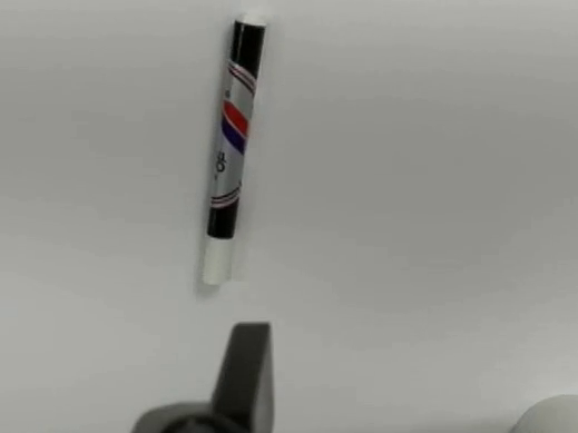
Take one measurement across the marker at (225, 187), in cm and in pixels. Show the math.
Real size: about 14.8 cm
Endpoints: (212, 283), (250, 15)
Size in the image = sqrt((250 - 212)^2 + (283 - 15)^2) = 271 px
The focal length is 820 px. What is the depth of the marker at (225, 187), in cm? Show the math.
Depth = focal length * real size / size in the image = 820 * 14.8 / 271 = 44.8 cm
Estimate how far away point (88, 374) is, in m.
0.49
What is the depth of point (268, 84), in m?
0.43
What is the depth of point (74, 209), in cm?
45.6
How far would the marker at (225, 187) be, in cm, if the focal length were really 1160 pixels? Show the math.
Depth = focal length * real size / size in the image = 1160 * 14.8 / 271 = 63.4 cm
